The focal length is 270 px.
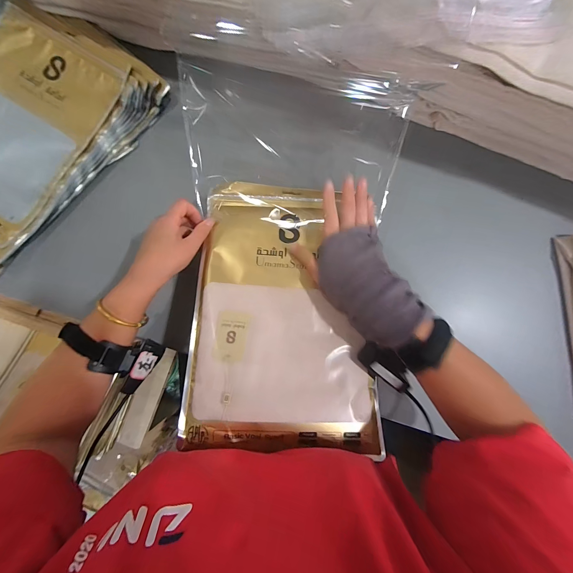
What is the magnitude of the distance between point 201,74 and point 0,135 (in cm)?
36.0

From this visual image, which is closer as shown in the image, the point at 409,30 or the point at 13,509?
the point at 13,509

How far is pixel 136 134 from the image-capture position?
0.478 metres

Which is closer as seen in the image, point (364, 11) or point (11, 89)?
point (364, 11)

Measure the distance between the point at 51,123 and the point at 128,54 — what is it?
18.2cm

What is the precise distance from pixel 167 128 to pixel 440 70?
1.424 feet

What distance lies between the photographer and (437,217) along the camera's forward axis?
620 millimetres

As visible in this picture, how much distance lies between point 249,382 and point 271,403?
3.6cm

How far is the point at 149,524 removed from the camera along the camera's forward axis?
0.684ft

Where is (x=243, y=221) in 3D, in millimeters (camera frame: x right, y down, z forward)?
(-63, -96, 402)

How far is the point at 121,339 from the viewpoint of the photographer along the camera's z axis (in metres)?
0.340

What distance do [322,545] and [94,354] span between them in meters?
0.298

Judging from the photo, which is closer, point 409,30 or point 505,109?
point 409,30

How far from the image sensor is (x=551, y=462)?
22.8 centimetres

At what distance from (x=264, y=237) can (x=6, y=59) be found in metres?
0.545

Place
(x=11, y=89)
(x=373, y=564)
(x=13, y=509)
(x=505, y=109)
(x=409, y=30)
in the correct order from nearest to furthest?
(x=373, y=564) → (x=13, y=509) → (x=409, y=30) → (x=505, y=109) → (x=11, y=89)

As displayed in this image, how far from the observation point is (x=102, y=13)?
0.432 m

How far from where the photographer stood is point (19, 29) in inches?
18.40

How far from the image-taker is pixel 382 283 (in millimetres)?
316

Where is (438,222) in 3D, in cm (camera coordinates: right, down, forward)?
(34.4, -14.5, 62.2)

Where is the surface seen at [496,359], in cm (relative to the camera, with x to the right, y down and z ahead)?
(41.8, 14.5, 54.6)

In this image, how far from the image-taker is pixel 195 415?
0.319 meters

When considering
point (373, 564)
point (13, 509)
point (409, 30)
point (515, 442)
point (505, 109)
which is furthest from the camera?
point (505, 109)
